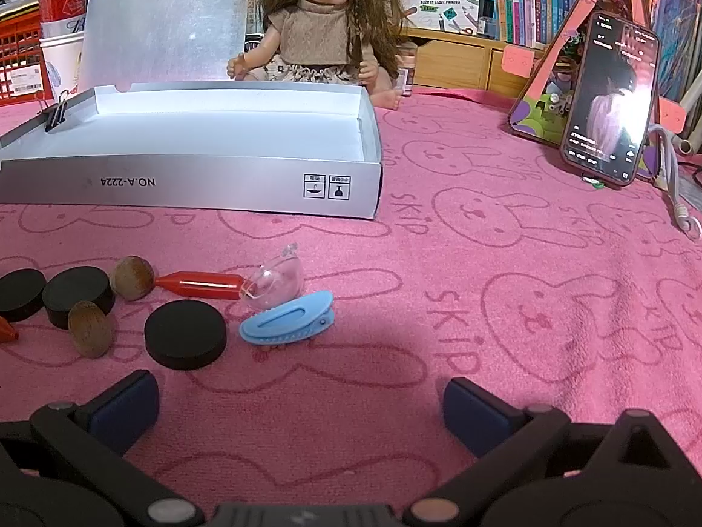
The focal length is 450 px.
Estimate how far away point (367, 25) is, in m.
0.48
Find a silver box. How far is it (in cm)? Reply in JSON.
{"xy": [321, 161], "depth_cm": 24.2}
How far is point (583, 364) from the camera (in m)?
0.17
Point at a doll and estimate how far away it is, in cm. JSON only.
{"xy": [331, 8], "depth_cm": 46.7}
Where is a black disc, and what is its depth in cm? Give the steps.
Location: (183, 331)
Endpoints: (144, 334), (226, 334)
Size in the image = 226 - 144 = 82 px
Real size ≈ 3.3 cm
Distance = focal length · real size / size in the image = 450 · 3.3 / 82 = 18.1 cm
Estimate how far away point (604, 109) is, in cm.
33.0
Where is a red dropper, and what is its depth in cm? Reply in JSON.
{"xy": [187, 284], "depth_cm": 19.6}
